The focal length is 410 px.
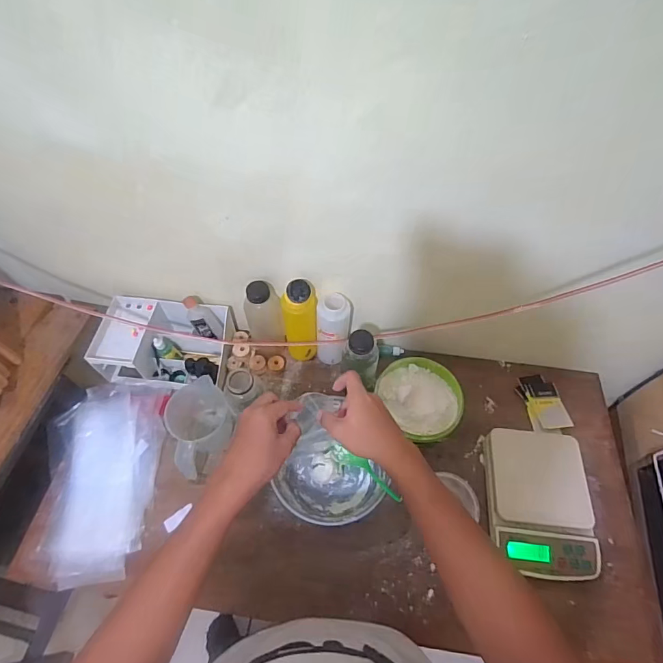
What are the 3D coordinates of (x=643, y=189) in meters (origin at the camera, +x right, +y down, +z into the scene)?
(0.434, -0.197, 0.574)

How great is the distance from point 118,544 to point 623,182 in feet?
3.075

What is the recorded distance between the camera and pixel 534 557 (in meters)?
0.638

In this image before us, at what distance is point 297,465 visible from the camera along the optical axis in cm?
72.7

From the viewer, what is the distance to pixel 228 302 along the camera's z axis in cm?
82.6

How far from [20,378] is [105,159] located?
0.423 metres

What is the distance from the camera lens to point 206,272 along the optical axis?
76.7 cm

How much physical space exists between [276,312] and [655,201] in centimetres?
60.3

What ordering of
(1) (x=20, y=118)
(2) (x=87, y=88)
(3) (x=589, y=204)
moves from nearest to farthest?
1. (2) (x=87, y=88)
2. (1) (x=20, y=118)
3. (3) (x=589, y=204)

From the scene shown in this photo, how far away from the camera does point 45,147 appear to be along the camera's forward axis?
1.907 feet

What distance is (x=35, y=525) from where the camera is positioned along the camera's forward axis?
0.671m

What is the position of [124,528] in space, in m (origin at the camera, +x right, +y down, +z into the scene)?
(-0.336, 0.319, 0.672)

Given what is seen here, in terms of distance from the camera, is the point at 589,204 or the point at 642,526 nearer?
the point at 589,204

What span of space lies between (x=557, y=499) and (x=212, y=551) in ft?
1.806

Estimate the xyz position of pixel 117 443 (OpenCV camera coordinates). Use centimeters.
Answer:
(-38.2, 19.9, 73.7)

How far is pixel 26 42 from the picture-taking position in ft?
1.524

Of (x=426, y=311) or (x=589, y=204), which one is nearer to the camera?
(x=589, y=204)

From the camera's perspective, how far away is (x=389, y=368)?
0.779 meters

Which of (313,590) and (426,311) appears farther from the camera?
(426,311)

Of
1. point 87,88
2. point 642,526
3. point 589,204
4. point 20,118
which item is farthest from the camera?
point 642,526

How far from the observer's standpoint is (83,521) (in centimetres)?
67.5

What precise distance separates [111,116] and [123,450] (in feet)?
1.750

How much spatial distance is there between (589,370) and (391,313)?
0.428m
